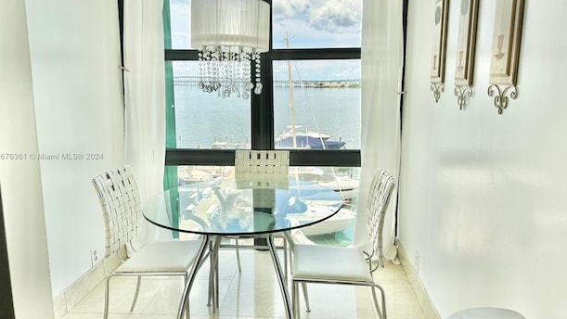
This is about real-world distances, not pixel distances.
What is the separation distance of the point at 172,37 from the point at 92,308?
2.11 m

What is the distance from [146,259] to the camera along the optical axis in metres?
2.29

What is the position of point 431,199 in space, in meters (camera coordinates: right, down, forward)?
(0.88, 0.24, 2.47)

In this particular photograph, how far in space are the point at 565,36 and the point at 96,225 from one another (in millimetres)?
2910

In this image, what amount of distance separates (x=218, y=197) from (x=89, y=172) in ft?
3.36

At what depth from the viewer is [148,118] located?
3261 millimetres

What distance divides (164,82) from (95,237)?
1.28 meters

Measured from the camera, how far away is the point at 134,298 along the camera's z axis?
271cm

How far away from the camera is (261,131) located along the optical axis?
3458 mm

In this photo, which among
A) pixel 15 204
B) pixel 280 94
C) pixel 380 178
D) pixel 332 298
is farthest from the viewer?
pixel 280 94

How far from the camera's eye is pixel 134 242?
11.2ft

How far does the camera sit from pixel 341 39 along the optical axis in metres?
3.31

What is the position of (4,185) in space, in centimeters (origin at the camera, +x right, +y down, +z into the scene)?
(-101, 10, 149)

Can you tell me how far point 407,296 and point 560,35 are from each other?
2064mm

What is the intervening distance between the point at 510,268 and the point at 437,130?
1030 mm

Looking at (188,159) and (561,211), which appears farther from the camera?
(188,159)

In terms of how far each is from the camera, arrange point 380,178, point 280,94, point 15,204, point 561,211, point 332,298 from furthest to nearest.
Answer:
point 280,94 → point 332,298 → point 380,178 → point 15,204 → point 561,211

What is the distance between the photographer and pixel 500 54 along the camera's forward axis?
1.54 meters

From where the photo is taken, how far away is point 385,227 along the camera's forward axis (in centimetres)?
327

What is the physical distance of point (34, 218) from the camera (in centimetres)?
166

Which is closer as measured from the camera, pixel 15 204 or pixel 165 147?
pixel 15 204

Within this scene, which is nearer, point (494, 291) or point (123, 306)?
point (494, 291)

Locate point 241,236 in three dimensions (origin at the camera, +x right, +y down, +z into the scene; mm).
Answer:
(-197, 366, 1964)
